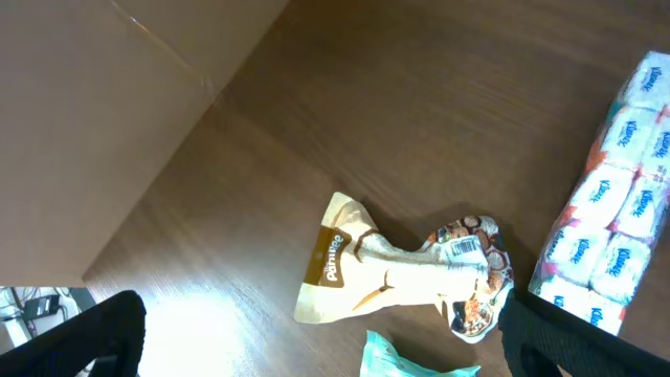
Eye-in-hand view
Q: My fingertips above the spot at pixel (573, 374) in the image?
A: Yes.
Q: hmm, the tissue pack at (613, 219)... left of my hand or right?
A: Right.
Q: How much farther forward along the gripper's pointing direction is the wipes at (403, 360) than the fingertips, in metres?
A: Roughly 0.158 m ahead of the tips.
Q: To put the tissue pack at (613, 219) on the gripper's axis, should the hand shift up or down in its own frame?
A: Move down.
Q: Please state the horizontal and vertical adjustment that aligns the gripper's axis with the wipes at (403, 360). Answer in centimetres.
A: Move the gripper 6.9 cm right and 23.1 cm down.
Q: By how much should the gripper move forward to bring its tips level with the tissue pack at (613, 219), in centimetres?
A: About 16.6 cm along the axis.
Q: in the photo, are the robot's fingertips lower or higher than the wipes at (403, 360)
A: In the photo, the robot's fingertips appear higher than the wipes at (403, 360).
